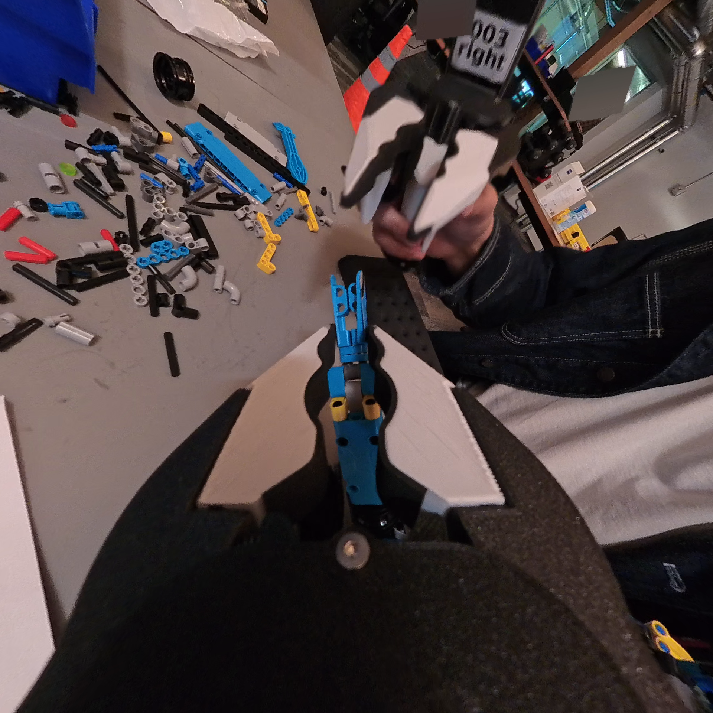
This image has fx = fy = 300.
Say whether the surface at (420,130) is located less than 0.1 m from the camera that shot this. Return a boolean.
False
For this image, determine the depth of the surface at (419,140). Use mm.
189 mm
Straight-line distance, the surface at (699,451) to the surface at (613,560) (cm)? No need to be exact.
13 cm
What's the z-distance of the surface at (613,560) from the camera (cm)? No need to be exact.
29 cm
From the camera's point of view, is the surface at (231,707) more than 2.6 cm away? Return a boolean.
True
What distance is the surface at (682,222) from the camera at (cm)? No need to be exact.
412 cm
